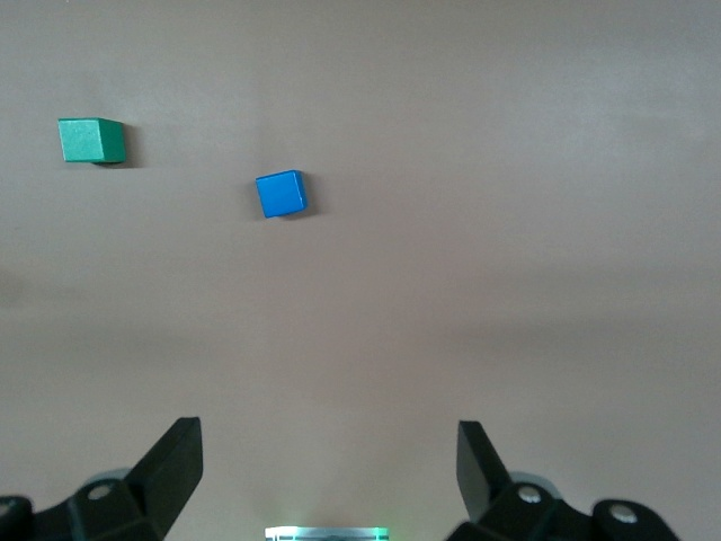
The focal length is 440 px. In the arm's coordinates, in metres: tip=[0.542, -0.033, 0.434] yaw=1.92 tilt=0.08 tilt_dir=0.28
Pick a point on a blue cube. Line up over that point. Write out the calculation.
Blue cube: pixel (282, 193)
Going straight down, the gripper lands at: (353, 254)
Error right in the image: about -0.084 m
Error up in the image: about 0.084 m
Image right, in the arm's axes = (cos(yaw), sin(yaw)) = (cos(1.92), sin(1.92)) = (-0.342, 0.940)
Image up, in the arm's axes = (-sin(yaw), cos(yaw)) = (-0.940, -0.342)
Move = error right * image right + error up * image up = -0.084 * (-0.342, 0.940) + 0.084 * (-0.940, -0.342) = (-0.050, -0.108) m
Target = tip + move = (0.542, -0.033) + (-0.050, -0.108) = (0.492, -0.141) m
Distance to move = sqrt((-0.050)^2 + (-0.108)^2) = 0.119 m
Lined up already (within 0.02 m)? 0.119 >= 0.02, so no
